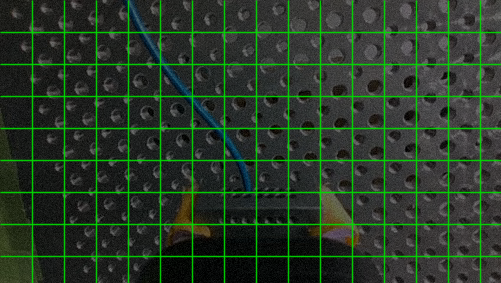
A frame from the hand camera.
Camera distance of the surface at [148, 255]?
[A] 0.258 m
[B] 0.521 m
A
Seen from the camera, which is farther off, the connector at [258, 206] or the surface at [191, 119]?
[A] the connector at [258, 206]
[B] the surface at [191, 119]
B
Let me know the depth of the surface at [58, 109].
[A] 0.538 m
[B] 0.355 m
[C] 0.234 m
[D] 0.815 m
C
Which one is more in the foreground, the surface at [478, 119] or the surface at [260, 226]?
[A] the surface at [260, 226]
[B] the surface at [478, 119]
A
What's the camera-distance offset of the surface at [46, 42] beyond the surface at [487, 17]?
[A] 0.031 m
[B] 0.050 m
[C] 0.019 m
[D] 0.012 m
A
